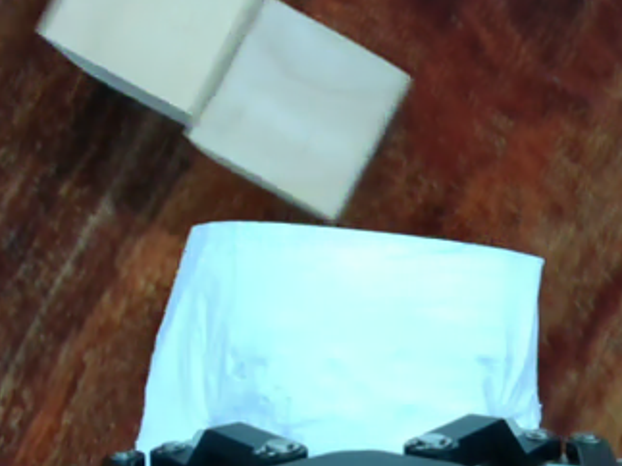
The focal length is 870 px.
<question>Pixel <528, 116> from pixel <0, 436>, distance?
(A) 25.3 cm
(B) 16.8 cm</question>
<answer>(A)</answer>
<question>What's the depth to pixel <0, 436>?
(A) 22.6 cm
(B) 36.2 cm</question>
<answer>(B)</answer>
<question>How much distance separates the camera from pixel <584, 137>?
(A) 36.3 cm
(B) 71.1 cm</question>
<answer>(A)</answer>
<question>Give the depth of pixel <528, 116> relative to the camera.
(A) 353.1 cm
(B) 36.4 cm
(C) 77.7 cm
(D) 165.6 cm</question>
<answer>(B)</answer>
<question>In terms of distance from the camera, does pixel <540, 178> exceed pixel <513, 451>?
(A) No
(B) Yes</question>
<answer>(B)</answer>
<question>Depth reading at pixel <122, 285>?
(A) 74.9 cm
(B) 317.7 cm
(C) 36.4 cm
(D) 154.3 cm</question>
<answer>(C)</answer>
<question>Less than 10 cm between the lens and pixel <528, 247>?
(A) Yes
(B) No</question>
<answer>(B)</answer>
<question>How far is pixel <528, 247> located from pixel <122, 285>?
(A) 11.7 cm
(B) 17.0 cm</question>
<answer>(B)</answer>
